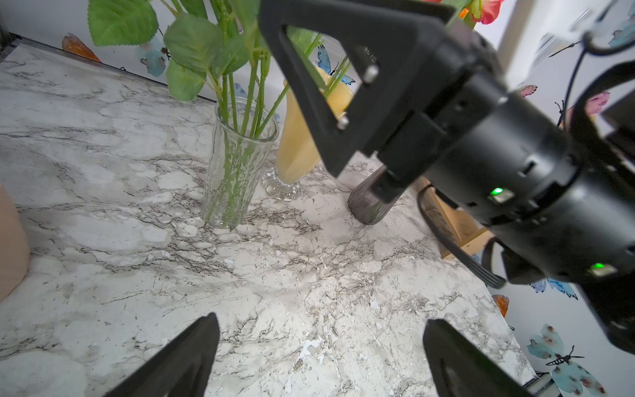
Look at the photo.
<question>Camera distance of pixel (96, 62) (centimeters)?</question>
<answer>45.1</answer>
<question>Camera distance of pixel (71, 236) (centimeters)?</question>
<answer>28.5</answer>
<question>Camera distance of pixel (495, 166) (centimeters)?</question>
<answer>8.8</answer>
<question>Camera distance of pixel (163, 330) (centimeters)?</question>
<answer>27.7</answer>
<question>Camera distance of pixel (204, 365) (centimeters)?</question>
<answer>8.9</answer>
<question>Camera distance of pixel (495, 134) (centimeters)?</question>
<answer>8.5</answer>
